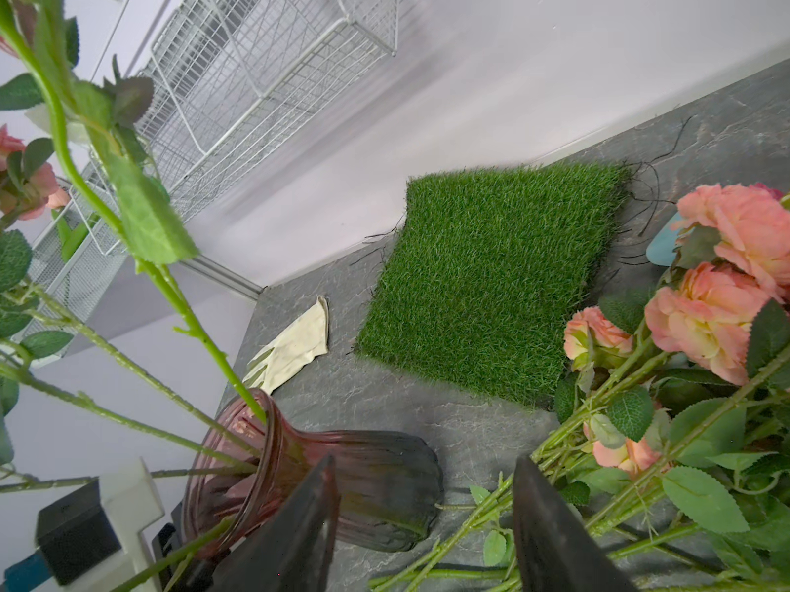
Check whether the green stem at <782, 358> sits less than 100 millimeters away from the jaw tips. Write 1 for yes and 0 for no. 0
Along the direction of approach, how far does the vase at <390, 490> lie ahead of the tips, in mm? 133 millimeters.
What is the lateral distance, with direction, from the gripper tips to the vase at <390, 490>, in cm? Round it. Left: 3 centimeters.
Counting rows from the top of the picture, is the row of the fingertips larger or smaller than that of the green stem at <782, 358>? Larger.
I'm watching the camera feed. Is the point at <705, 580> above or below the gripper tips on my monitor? Below.
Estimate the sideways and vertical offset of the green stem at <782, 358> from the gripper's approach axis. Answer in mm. Right: 208 millimeters, then down: 31 millimeters.
